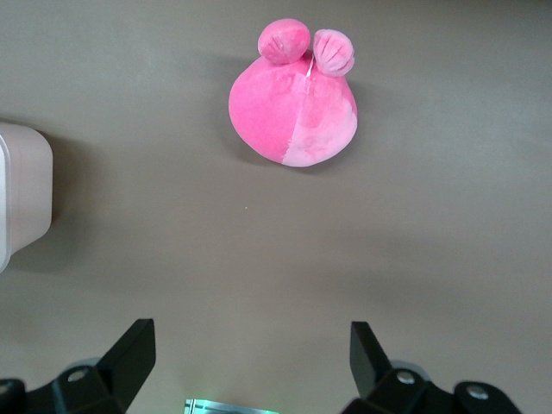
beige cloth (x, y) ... not in view
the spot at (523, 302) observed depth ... 24.9in
